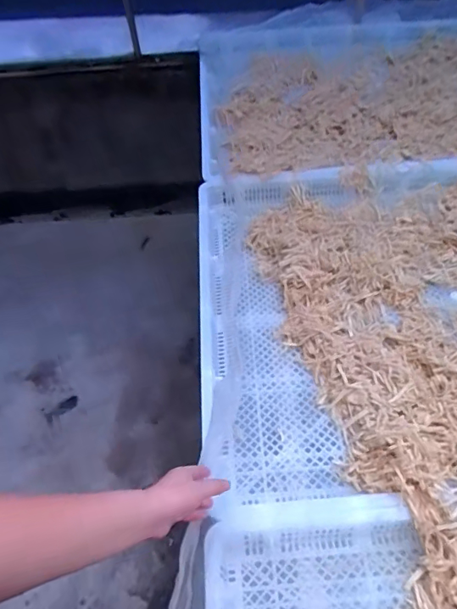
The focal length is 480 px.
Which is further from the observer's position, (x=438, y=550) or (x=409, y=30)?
(x=409, y=30)

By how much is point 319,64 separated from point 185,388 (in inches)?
43.11

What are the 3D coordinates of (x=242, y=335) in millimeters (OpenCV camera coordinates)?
(30, 63, 922)

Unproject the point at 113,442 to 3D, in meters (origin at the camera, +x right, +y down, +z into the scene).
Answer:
(-0.365, 0.445, 1.513)

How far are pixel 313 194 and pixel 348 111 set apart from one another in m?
0.36

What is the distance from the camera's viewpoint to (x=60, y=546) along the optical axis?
0.42 meters

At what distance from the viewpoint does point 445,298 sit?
927 mm

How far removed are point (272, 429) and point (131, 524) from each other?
1.194 feet

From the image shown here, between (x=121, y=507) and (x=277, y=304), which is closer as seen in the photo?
(x=121, y=507)

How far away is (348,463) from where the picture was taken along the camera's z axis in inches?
29.13

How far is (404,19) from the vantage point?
1596mm

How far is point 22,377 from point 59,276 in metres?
0.46

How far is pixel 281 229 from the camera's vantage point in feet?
3.55

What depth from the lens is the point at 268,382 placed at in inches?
33.75

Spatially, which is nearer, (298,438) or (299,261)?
(298,438)

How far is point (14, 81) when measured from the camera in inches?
63.72

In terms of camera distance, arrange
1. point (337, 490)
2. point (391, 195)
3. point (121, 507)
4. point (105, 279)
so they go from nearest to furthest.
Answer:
1. point (121, 507)
2. point (337, 490)
3. point (391, 195)
4. point (105, 279)

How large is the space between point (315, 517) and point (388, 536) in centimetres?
11.6

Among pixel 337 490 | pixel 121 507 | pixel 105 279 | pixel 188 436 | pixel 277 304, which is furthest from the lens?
pixel 105 279

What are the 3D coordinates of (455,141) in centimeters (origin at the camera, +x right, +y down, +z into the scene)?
(58.1, -40.8, 124.8)

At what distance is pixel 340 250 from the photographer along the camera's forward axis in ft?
3.35

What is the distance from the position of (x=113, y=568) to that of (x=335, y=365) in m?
0.89

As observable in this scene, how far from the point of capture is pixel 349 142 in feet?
4.20
